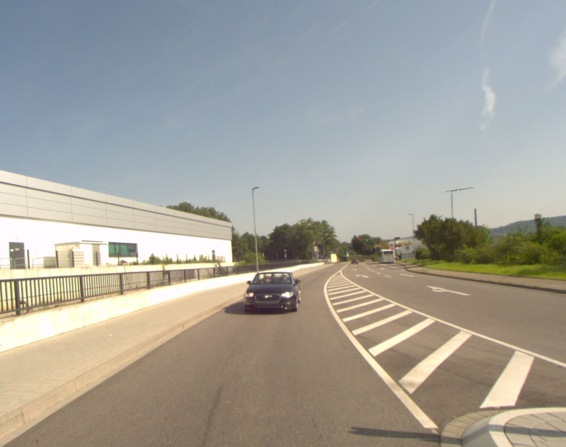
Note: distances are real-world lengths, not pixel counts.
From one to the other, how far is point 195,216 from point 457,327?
143 feet

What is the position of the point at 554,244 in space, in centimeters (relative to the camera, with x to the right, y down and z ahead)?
(2267, 209, 3481)

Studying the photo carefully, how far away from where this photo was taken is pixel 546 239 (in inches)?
1448

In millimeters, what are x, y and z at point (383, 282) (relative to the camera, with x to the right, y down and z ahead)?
(6073, 3798, 23633)

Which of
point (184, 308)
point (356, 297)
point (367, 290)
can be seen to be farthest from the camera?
point (367, 290)

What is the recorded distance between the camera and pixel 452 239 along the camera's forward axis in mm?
48994

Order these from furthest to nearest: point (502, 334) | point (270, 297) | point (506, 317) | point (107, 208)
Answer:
point (107, 208) → point (270, 297) → point (506, 317) → point (502, 334)

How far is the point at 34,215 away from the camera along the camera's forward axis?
2461 cm

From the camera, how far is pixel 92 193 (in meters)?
30.7

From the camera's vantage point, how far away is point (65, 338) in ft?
25.5

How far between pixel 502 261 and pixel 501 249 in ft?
9.28

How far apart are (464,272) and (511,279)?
7401 millimetres

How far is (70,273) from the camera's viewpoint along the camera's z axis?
70.8ft

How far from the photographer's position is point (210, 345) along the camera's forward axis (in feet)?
24.8

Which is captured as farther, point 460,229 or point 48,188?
point 460,229

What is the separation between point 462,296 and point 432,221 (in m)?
51.6

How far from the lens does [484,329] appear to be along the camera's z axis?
8.81 meters

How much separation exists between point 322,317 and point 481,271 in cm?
2138

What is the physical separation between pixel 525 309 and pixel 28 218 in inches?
1125

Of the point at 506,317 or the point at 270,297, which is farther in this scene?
the point at 270,297

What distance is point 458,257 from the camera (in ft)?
153

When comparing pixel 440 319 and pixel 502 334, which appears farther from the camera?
pixel 440 319

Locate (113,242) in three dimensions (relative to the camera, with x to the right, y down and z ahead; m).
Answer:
(-16.48, 1.79, 33.36)
